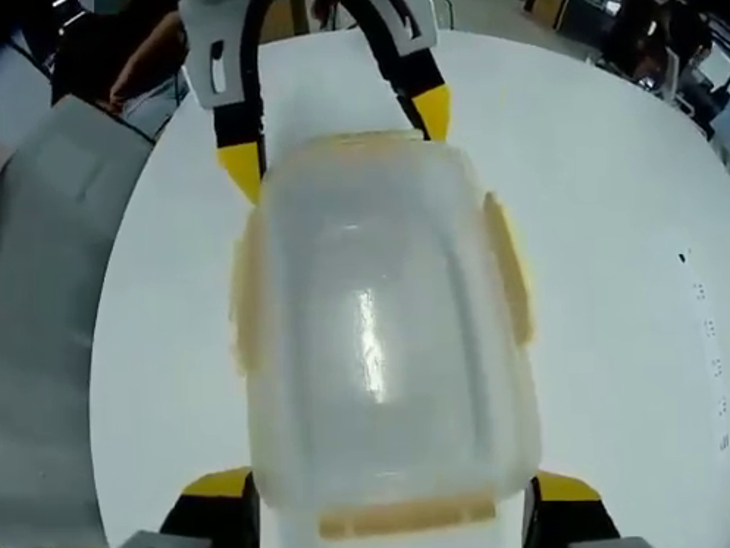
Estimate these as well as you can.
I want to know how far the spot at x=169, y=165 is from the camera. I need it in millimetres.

276

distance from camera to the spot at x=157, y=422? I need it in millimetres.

161

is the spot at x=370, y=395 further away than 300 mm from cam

No.

